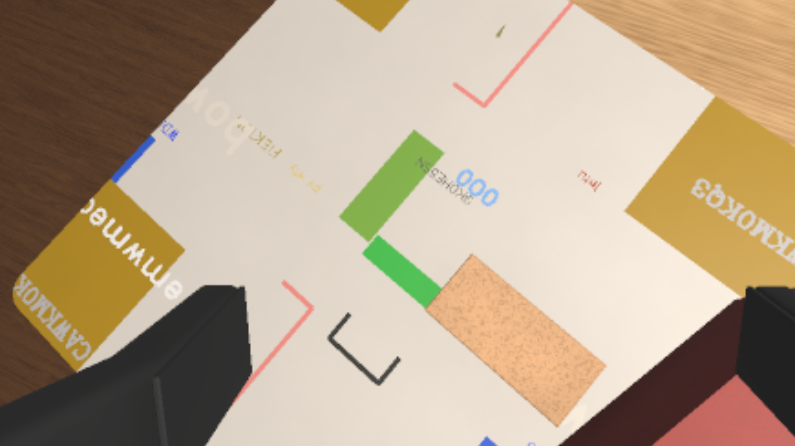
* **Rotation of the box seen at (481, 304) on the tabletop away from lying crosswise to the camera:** 42°
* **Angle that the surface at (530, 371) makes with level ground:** 0°
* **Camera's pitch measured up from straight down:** 17°
